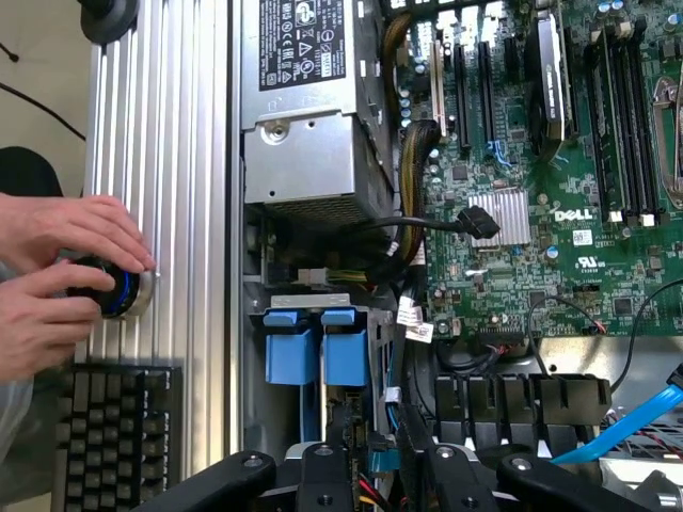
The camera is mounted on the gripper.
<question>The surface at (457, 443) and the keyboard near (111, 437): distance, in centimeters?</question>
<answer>about 31.8 cm</answer>
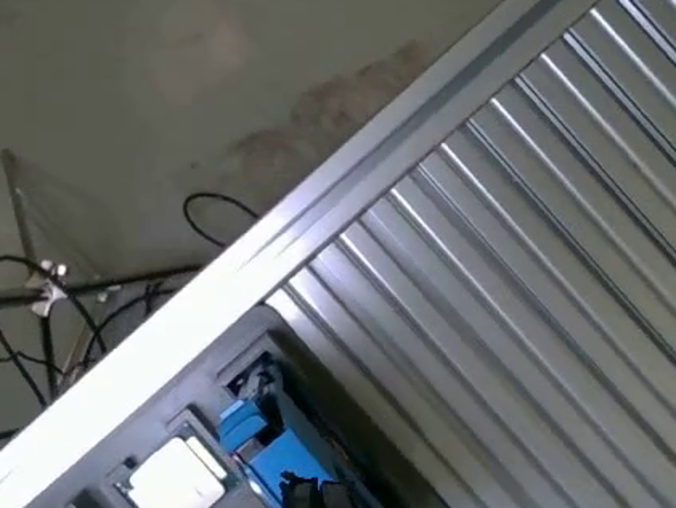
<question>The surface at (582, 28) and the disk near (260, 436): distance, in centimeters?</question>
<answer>about 31.7 cm</answer>
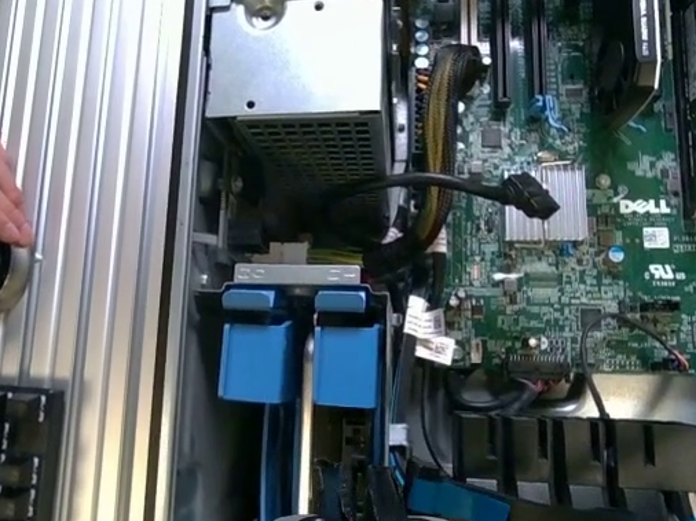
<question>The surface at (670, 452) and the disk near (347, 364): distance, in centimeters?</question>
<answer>about 14.4 cm</answer>
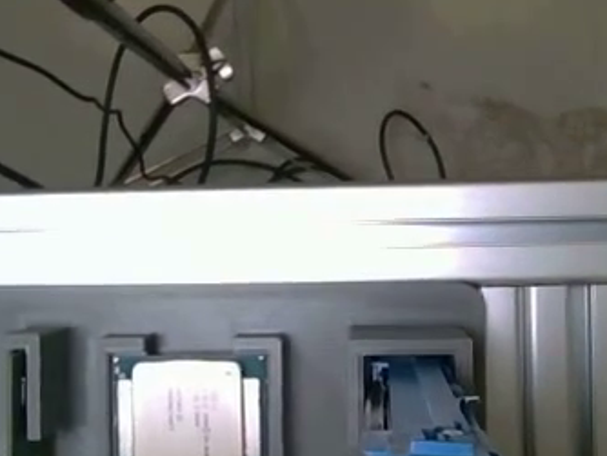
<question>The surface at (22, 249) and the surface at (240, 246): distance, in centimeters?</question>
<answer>about 8.1 cm</answer>
